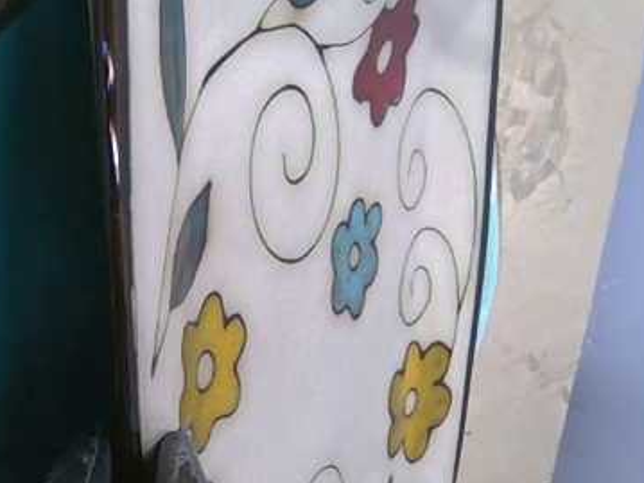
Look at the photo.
the spot at [641, 327] distance from viewpoint	52.3 cm
point-to-point distance the spot at [42, 196]–the spot at [531, 193]	31.1 cm
camera-to-spot at [42, 196] distance	12.8 cm
